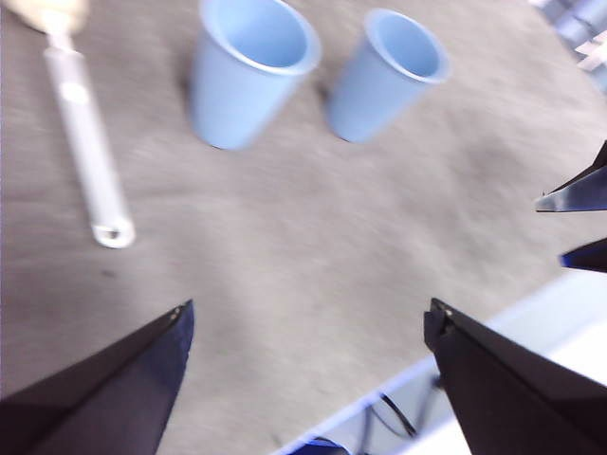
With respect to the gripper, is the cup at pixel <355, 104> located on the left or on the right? Right for the cup at pixel <355, 104>.
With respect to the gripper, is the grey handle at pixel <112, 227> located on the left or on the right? Left for the grey handle at pixel <112, 227>.
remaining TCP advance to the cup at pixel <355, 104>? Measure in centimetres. Around 31.4 centimetres forward.
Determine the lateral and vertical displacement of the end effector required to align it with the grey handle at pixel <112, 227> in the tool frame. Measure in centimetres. Go 13.6 centimetres left and 3.2 centimetres down.
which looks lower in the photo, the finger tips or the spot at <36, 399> In the photo, the spot at <36, 399> appears lower than the finger tips.
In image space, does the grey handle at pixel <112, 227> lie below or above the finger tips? In the picture, the grey handle at pixel <112, 227> is above the finger tips.
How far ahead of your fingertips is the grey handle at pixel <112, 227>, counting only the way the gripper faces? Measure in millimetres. About 164 millimetres along the axis.
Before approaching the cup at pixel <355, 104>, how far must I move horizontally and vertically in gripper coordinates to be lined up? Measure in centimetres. Go 4.3 centimetres right and 3.8 centimetres up.
